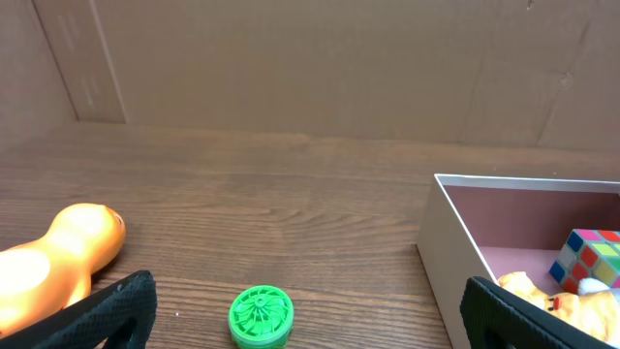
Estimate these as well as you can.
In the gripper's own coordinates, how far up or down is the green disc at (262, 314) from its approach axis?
down: 13.1 cm
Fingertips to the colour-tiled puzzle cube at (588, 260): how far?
31.1 cm
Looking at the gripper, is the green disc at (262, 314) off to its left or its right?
left
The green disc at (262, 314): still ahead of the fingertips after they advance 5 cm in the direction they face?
yes
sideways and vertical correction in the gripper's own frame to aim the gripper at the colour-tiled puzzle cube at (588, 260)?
right: 24.8 cm, then down: 11.9 cm
